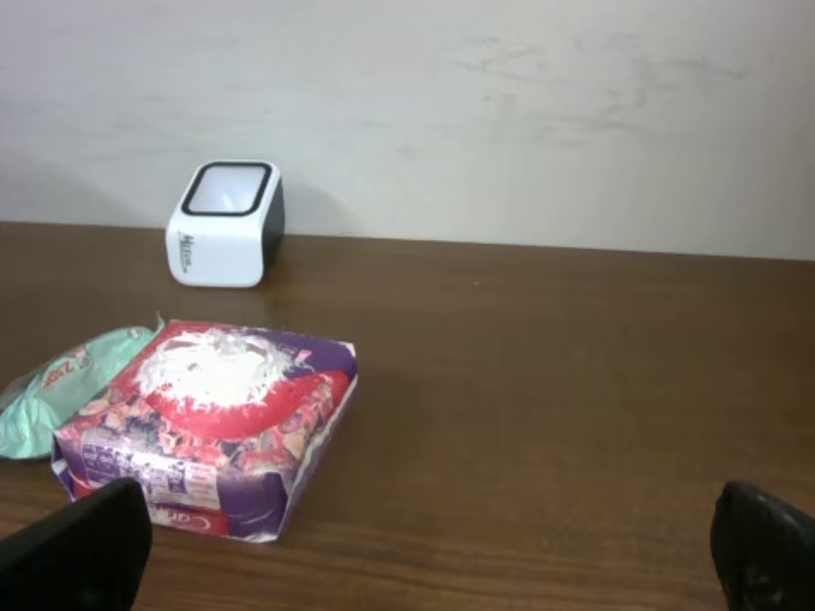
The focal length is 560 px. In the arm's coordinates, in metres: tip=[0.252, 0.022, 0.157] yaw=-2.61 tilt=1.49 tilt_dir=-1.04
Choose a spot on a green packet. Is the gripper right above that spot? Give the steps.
Green packet: at (43, 397)
Spot straight below the gripper: below the image
Gap right in the image ≈ -0.222 m
Gap up in the image ≈ 0.189 m
Image right, in the arm's axes = (cos(yaw), sin(yaw)) = (cos(-2.61), sin(-2.61)) = (-0.862, -0.507)
Image up, in the arm's axes = (-sin(yaw), cos(yaw)) = (0.507, -0.862)
Move = gap right × image right + gap up × image up = -0.222 × (-0.862, -0.507) + 0.189 × (0.507, -0.862) = (0.287, -0.050) m
Goal = tip + move = (0.252, 0.022) + (0.287, -0.050) = (0.539, -0.028) m
Length of the move = √(0.287² + (-0.050)²) = 0.291 m
Lined up (within 0.02 m)? 0.291 ≥ 0.02, so no
